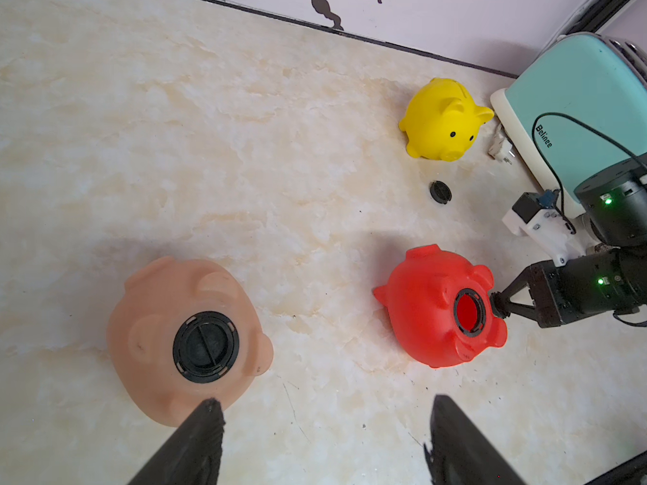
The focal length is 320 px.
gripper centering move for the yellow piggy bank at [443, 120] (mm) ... 170 to the right, 16 up
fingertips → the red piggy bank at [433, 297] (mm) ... 238
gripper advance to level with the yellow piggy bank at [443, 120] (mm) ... 412
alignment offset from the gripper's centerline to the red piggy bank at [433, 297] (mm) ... 106 to the right, 101 down
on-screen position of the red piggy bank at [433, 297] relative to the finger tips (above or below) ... above
